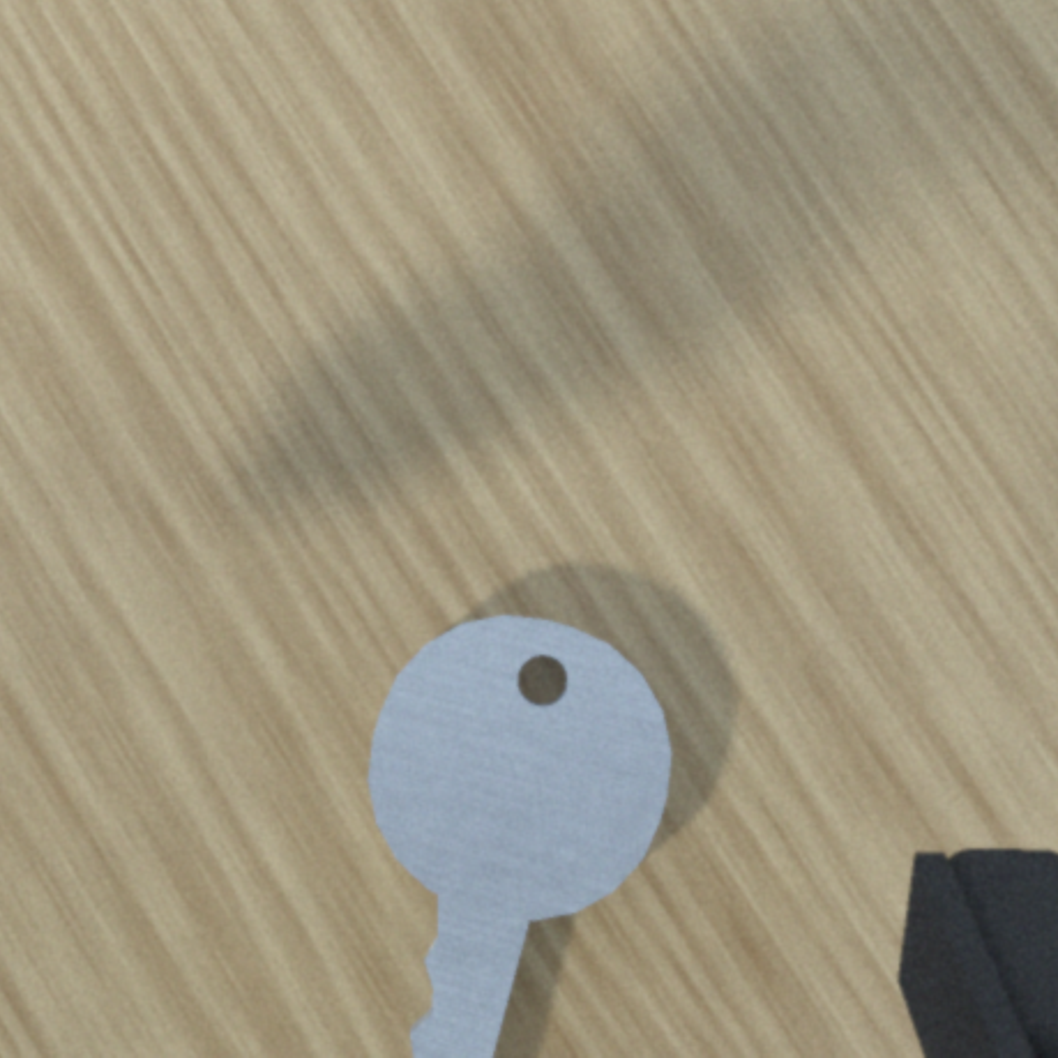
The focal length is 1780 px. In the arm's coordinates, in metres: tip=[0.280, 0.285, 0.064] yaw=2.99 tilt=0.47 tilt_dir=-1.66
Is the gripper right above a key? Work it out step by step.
Key: at (510, 803)
Spot straight below the gripper: (333, 849)
Gap right in the picture ≈ 0.015 m
Gap up in the picture ≈ 0.004 m
Picture right, in the arm's axes = (cos(yaw), sin(yaw)) = (cos(2.99), sin(2.99)) = (-0.989, 0.151)
Picture up, in the arm's axes = (-sin(yaw), cos(yaw)) = (-0.151, -0.989)
Move = gap right × picture right + gap up × picture up = 0.015 × (-0.989, 0.151) + 0.004 × (-0.151, -0.989) = (-0.015, -0.002) m
Goal = tip + move = (0.280, 0.285) + (-0.015, -0.002) = (0.265, 0.283) m
Length of the move = √((-0.015)² + (-0.002)²) = 0.015 m
Lined up (within 0.02 m)? 0.015 < 0.02, so yes
